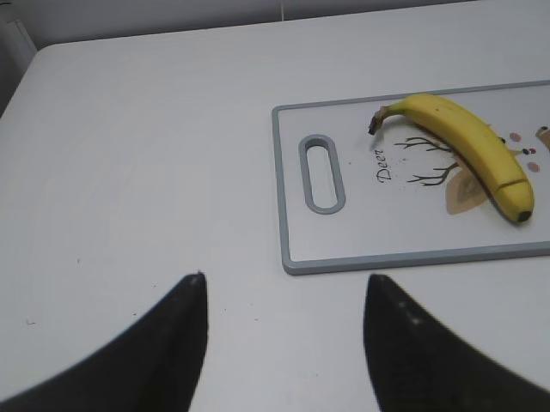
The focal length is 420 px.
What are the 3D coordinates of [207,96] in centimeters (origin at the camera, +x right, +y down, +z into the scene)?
(-9.0, -12.5, 54.9)

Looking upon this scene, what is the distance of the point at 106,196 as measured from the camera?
0.45 m

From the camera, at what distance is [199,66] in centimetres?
59.3

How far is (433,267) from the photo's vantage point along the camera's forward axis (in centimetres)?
36.8

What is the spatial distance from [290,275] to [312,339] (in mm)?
59

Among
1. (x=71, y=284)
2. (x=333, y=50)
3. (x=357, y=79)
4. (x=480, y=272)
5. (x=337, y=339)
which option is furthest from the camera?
(x=333, y=50)

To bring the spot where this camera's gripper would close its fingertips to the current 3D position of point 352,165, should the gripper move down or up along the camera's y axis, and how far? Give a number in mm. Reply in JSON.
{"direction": "up", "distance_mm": 61}

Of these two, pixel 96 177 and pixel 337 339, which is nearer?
pixel 337 339

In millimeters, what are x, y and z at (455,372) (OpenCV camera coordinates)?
(30, 30, 72)

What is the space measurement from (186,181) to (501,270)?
31.4cm

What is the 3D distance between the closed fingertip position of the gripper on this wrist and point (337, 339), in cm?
23.5

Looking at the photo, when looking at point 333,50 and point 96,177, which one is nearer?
point 96,177

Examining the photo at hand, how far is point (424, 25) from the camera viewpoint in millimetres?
610

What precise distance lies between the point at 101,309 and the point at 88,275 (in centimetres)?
3.9

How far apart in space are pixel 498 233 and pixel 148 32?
1.908 feet

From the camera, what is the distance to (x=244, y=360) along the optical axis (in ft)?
1.08

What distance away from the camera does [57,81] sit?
0.60m

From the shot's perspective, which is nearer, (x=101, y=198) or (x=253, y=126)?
(x=101, y=198)

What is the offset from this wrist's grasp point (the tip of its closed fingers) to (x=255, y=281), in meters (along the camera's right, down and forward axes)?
(-0.021, 0.046, 0.252)

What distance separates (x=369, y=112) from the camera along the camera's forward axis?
493mm

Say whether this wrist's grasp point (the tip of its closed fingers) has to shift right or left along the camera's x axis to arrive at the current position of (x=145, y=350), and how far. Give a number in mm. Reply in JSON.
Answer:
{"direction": "left", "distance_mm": 27}

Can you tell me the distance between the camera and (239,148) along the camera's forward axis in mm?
482

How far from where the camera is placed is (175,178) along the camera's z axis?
460 mm

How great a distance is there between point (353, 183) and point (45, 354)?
31.2 centimetres

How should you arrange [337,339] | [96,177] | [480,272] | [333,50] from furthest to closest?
[333,50]
[96,177]
[480,272]
[337,339]

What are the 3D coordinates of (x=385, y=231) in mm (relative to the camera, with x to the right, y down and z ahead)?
(99, 35, 388)

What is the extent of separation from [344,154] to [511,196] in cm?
16.3
